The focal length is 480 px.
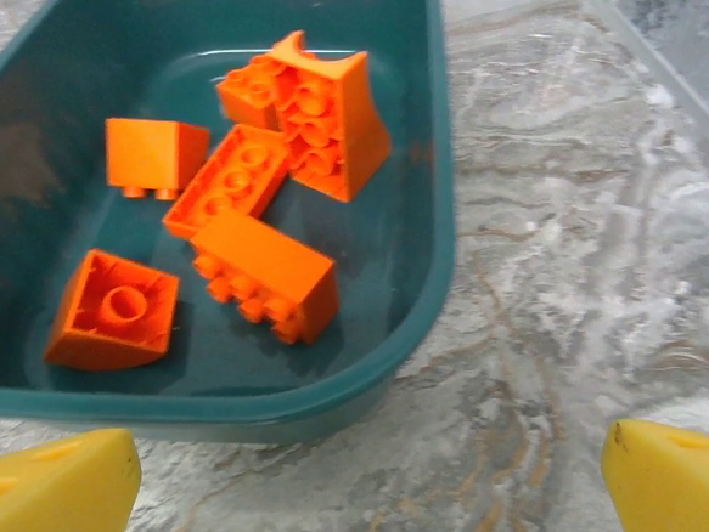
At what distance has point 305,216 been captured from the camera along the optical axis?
0.210m

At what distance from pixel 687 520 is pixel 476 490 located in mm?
85

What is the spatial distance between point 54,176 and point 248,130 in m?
0.082

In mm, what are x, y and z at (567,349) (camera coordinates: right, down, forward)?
(79, 31, 173)

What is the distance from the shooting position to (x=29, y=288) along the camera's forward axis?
0.181m

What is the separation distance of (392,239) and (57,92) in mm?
153

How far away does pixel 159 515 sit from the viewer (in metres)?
0.148

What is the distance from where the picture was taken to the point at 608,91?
26.0cm

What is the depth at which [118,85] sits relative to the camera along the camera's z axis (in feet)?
0.779

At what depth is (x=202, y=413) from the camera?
0.099 meters

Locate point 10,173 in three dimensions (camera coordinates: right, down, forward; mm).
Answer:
(-127, -34, 177)

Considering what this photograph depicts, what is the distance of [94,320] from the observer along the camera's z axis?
160 millimetres

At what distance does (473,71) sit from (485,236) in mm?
123

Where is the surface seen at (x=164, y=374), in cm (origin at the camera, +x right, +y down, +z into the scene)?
(-6.8, 3.9, 17.1)

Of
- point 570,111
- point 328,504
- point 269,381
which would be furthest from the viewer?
point 570,111

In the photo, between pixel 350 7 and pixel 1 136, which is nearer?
pixel 1 136

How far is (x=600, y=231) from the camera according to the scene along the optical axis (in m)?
0.204

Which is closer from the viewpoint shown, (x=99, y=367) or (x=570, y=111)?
(x=99, y=367)

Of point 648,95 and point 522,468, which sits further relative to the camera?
point 648,95

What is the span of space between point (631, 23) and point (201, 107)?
1.151 feet

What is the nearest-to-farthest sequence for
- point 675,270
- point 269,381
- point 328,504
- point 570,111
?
point 328,504, point 269,381, point 675,270, point 570,111

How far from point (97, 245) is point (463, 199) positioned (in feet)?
0.530

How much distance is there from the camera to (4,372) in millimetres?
161
